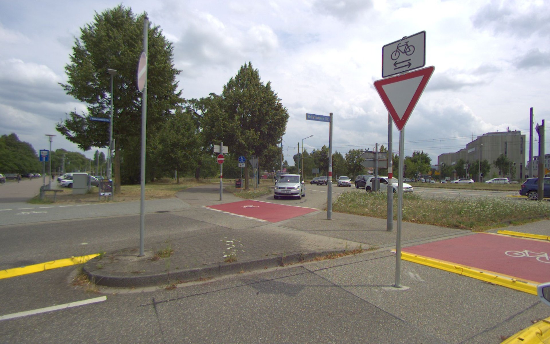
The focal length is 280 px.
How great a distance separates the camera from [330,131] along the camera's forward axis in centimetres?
989

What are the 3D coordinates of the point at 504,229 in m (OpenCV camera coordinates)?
(6.15, 1.43, 7.63)

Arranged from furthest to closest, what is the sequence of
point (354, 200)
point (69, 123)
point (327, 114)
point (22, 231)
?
point (69, 123) → point (354, 200) → point (327, 114) → point (22, 231)

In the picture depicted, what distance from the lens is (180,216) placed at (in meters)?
9.59

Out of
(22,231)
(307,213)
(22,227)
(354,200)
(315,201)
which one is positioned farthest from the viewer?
(315,201)

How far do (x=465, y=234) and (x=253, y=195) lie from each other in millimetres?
14583

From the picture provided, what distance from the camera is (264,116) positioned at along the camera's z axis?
2636cm

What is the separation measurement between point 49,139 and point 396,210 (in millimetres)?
27739

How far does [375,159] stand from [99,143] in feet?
59.1

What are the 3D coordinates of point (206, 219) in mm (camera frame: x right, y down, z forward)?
(-2269, 1396, 9013)

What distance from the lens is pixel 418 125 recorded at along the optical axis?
363cm

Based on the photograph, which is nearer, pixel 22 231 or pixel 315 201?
pixel 22 231

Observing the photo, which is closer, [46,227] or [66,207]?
[46,227]

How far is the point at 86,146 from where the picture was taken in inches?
701

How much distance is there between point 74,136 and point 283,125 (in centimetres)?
1736

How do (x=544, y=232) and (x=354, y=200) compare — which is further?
(x=354, y=200)

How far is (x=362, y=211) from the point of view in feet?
35.9

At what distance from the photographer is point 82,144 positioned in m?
17.8

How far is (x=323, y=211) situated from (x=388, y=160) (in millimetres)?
74324

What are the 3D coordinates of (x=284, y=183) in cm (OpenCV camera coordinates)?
(47, 59, 1870)

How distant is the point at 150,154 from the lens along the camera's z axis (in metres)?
35.0

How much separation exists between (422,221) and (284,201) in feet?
25.6

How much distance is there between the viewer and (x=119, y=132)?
57.6ft
